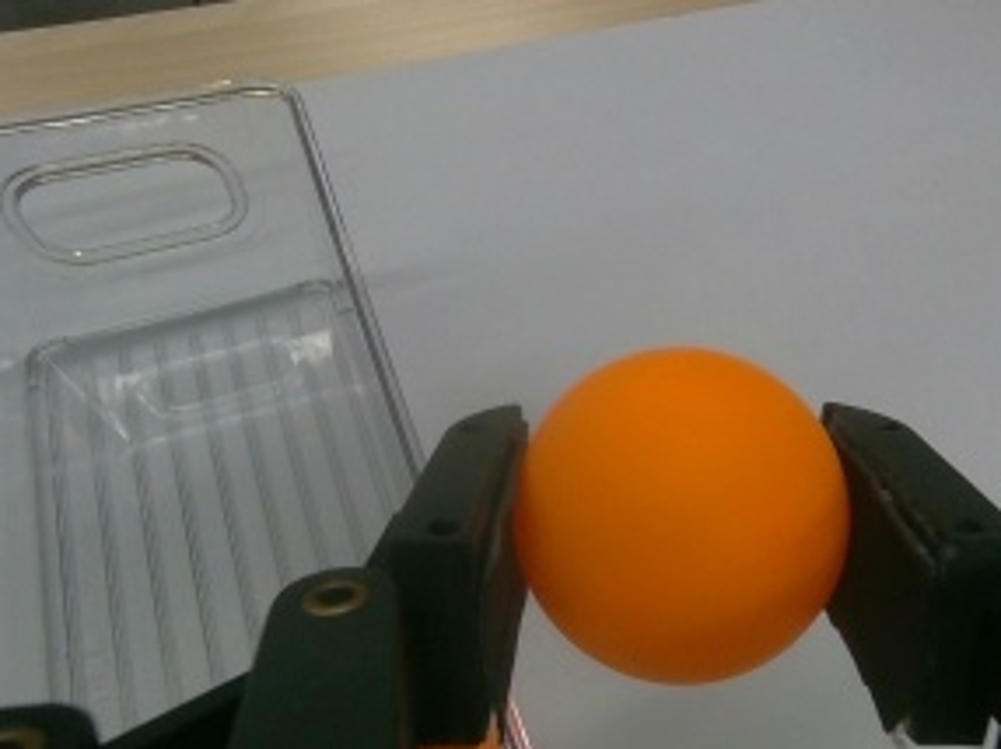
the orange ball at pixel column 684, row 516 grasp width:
1.3 in
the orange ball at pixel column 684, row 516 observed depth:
2.8 in
